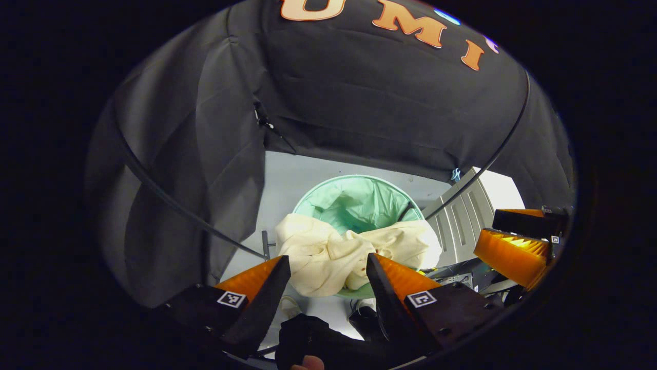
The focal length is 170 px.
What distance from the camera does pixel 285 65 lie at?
1.790ft

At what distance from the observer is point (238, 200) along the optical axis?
725mm

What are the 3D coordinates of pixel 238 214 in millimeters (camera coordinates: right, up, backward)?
(-458, -164, -737)

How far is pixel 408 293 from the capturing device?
7.6cm

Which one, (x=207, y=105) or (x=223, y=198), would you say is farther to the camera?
(x=223, y=198)

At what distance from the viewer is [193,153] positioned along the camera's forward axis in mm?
427

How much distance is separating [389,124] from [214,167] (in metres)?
0.878

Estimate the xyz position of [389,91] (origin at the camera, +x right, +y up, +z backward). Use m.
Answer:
(0.291, 0.514, -0.621)

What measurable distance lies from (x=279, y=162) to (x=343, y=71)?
747 mm

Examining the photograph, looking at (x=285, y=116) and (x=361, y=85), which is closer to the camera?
(x=361, y=85)

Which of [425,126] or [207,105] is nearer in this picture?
[207,105]

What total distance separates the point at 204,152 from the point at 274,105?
1.613 feet

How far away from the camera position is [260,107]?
744 mm

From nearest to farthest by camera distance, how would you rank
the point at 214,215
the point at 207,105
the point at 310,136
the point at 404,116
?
the point at 207,105 → the point at 214,215 → the point at 404,116 → the point at 310,136

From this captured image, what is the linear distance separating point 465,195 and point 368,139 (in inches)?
24.67

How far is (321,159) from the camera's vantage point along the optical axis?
109.5 cm

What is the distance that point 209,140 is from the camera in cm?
49.1

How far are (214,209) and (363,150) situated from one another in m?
0.887

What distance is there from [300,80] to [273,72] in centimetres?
15.2

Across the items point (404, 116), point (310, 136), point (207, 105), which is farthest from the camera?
point (310, 136)

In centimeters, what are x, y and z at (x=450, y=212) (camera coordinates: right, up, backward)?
(55.3, -13.6, -58.9)

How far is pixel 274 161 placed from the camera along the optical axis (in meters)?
1.060

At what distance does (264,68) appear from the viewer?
1.829ft
